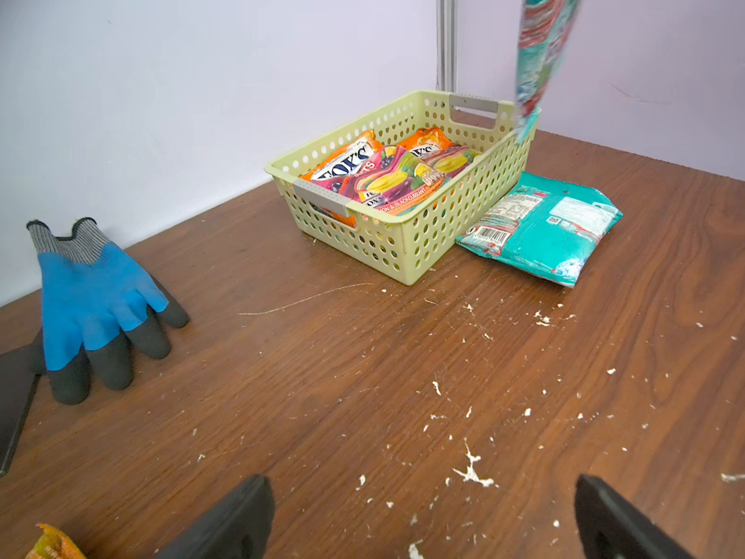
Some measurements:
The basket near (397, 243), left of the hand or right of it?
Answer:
Left for the basket near (397, 243).
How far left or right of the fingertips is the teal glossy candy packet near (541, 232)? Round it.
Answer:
About 0.13 metres right, I think.
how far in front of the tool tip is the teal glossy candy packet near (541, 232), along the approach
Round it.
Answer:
About 0.27 metres along the axis.
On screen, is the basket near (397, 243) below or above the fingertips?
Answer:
The basket near (397, 243) appears above the fingertips in the photo.
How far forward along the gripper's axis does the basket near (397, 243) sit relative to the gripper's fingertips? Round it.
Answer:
0.23 metres forward.
